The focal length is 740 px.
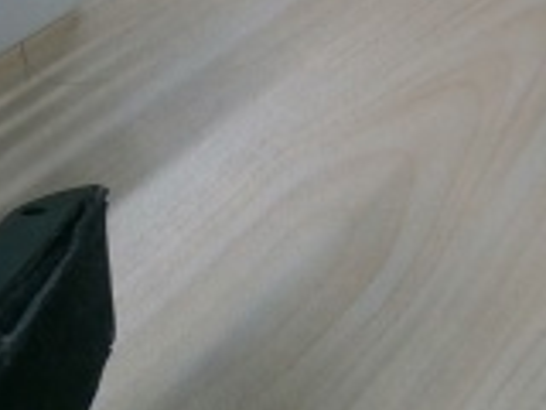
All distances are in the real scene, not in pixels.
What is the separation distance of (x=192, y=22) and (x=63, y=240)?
0.336 feet

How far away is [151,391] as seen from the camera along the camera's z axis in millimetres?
136

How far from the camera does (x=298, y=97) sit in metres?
0.172

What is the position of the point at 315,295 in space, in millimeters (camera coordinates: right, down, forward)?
(9, 18, 150)

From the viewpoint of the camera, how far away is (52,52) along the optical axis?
165mm

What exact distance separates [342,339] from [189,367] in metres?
0.030

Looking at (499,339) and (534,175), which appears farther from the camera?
(534,175)

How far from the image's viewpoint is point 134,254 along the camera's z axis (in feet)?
0.483

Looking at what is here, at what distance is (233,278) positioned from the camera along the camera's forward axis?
0.488 feet

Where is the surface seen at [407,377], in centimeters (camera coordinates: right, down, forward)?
(2.7, 3.4, 14.6)

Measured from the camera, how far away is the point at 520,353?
0.502ft

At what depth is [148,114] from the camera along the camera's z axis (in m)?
0.163

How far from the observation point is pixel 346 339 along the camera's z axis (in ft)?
0.483

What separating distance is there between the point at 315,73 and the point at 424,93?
28 millimetres

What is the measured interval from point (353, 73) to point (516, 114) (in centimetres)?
4.3

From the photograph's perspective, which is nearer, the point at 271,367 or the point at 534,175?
the point at 271,367

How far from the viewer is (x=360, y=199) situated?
163 millimetres

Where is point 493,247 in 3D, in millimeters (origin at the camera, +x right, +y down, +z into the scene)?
(49, 10, 164)

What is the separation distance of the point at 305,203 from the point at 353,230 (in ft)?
0.039

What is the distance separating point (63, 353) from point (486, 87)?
13.7 centimetres
